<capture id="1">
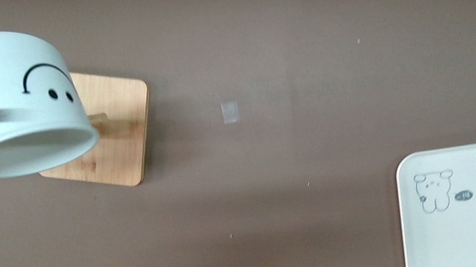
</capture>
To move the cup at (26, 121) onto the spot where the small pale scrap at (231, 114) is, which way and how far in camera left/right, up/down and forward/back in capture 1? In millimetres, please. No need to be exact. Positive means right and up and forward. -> [135, 49, 264]
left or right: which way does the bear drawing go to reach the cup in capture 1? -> left
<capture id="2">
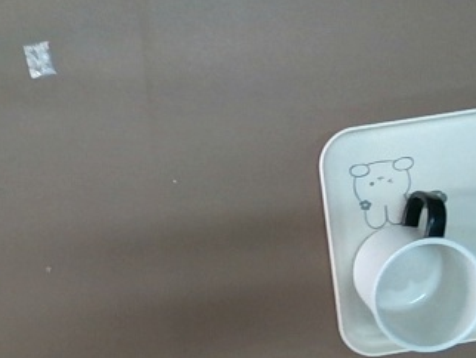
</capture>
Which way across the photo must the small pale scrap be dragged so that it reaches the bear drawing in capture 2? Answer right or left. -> right
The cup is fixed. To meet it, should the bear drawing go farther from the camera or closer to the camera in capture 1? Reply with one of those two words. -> closer
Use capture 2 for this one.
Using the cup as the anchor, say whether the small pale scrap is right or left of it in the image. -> left
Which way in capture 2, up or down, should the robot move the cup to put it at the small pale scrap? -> up
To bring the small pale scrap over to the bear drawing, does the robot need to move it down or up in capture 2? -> down
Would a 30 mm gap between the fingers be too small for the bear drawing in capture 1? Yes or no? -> Yes.
